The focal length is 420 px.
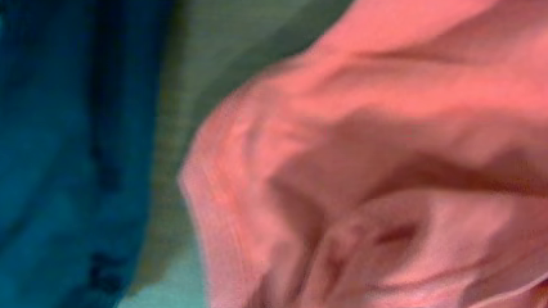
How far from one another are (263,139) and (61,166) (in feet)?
0.281

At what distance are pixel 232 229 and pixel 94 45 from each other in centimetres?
10.2

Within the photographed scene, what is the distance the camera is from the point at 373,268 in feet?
0.567

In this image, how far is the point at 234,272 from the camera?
20.1 cm

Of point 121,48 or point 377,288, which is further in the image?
point 121,48

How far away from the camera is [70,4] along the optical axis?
193 millimetres

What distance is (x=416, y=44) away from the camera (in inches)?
6.78

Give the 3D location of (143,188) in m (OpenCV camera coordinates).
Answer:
(-0.061, 0.017, 0.206)

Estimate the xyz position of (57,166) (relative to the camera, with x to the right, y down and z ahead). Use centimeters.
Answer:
(-9.0, 0.6, 18.8)

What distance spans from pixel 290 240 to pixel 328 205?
0.081ft

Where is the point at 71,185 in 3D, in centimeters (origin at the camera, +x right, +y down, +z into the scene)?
(-8.5, 1.4, 18.7)

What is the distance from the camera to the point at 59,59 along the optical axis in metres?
0.190

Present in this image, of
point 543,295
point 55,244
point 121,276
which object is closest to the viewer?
point 543,295

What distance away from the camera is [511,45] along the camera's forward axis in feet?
0.519

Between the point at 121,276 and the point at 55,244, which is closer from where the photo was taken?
the point at 55,244

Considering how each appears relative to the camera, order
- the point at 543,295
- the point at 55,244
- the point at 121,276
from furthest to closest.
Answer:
the point at 121,276 → the point at 55,244 → the point at 543,295

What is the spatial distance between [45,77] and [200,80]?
0.206 ft

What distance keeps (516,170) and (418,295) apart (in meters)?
0.068

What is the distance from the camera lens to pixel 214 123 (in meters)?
0.191

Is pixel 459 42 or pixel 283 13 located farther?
pixel 283 13

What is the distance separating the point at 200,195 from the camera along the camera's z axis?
0.202 meters

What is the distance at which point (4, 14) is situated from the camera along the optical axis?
0.615 feet

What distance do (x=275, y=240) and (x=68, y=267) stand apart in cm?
8.8
